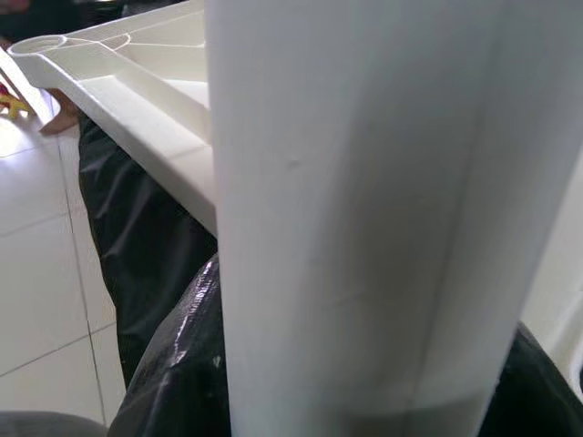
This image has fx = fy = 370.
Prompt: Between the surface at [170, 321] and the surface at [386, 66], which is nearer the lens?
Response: The surface at [386, 66].

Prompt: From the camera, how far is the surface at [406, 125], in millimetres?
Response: 47 mm.

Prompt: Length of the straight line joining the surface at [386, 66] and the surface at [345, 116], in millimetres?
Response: 8 mm.

